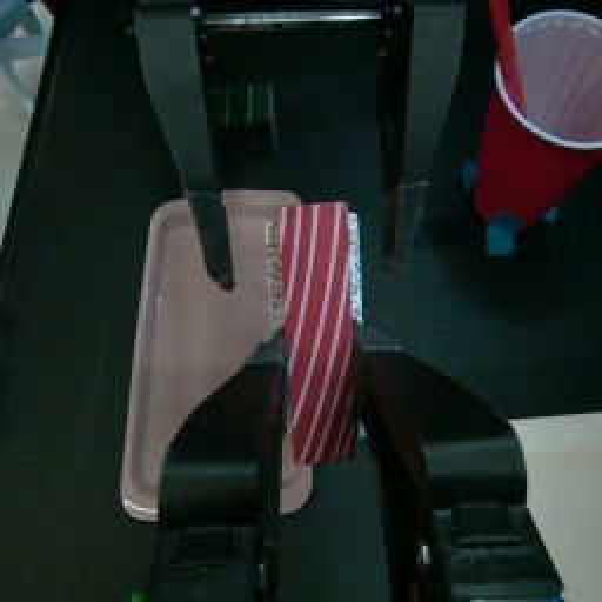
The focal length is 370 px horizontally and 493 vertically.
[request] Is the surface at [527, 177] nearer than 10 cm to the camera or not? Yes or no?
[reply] no
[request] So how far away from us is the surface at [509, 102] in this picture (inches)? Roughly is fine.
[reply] 9 in, roughly.
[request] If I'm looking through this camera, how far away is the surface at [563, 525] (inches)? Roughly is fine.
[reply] Looks like 7 in.
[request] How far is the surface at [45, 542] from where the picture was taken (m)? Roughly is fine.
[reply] Roughly 0.26 m.
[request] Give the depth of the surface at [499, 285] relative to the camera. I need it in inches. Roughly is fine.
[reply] Approximately 12 in.
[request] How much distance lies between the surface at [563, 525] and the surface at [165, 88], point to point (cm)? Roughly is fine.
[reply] About 22 cm, straight-line.
